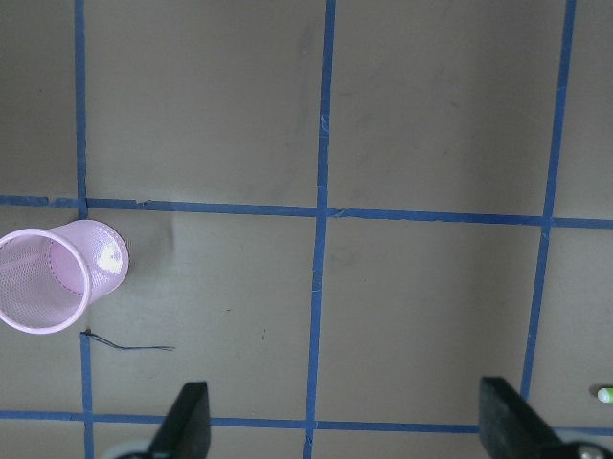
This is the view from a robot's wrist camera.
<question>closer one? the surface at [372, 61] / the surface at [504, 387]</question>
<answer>the surface at [504, 387]</answer>
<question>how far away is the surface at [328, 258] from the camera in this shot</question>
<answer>about 0.471 metres</answer>
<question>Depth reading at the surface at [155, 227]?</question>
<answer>about 0.463 metres</answer>
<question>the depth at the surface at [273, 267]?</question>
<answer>about 0.471 metres</answer>
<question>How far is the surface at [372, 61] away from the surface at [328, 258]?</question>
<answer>about 0.204 metres</answer>
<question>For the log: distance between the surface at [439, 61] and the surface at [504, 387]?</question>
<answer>about 0.383 metres</answer>
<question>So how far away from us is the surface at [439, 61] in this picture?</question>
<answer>about 0.443 metres</answer>
